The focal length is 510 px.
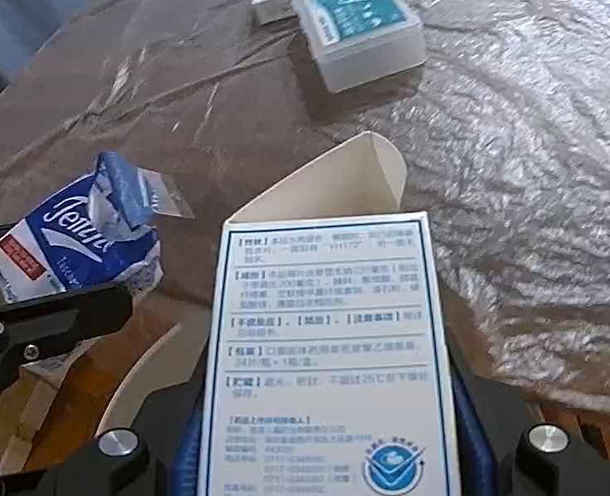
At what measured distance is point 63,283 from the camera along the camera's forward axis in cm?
16.0

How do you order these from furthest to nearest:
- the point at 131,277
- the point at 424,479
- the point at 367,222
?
the point at 131,277, the point at 367,222, the point at 424,479

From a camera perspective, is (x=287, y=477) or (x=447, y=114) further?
(x=447, y=114)

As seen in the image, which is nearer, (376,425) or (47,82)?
(376,425)

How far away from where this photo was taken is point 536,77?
213mm

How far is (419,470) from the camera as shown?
0.247 feet

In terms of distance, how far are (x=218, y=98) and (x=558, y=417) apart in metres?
0.228

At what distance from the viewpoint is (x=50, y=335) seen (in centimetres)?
13.8

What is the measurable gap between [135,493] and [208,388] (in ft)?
0.078

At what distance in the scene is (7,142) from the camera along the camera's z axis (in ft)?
1.076

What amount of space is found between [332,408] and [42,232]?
5.33 inches

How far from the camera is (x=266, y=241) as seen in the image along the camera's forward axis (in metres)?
0.103

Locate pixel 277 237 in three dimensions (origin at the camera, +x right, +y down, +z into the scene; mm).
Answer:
(-5, -2, 104)

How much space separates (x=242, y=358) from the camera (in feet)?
0.296

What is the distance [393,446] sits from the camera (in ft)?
0.256

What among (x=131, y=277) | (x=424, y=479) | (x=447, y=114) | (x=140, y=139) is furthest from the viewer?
(x=140, y=139)

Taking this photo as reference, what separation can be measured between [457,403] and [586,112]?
0.551 ft

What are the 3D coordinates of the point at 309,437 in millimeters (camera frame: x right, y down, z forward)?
(0, 31, 81)

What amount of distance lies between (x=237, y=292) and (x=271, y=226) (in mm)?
16

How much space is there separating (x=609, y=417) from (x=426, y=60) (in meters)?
0.187

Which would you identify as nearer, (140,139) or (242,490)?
(242,490)

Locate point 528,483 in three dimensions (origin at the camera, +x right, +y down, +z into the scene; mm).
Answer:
(34, 37, 69)

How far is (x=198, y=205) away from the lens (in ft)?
0.762
